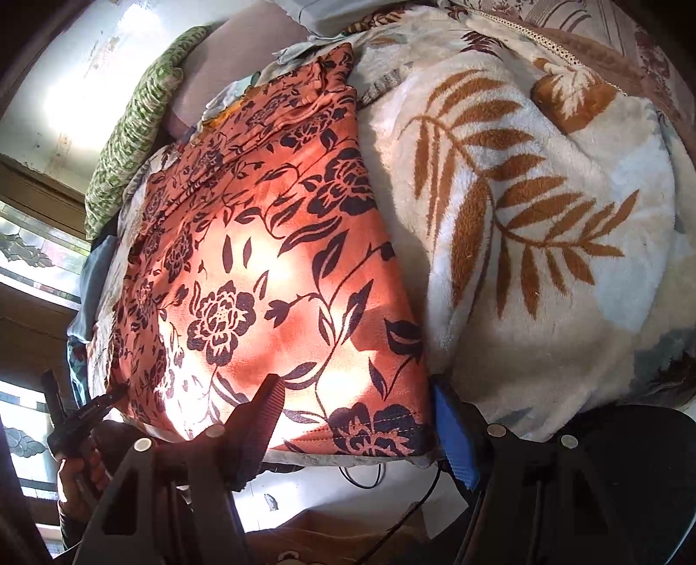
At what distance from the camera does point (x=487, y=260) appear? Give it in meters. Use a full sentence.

Point (x=487, y=260) has a depth from the camera of 0.114 m.

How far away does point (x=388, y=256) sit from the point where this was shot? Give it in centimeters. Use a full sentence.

The estimated depth of point (x=388, y=256) from the camera is 13.7 cm.

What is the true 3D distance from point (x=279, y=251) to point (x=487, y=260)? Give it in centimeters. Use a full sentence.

Between point (x=279, y=251) and point (x=487, y=260), the distance is 13.1 cm.

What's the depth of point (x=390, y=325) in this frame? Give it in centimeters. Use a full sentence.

Point (x=390, y=325) sits 12.7 cm from the camera.

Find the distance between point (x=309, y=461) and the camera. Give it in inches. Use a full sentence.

The depth of point (x=309, y=461) is 6.0 in.

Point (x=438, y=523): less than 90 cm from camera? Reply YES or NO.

YES

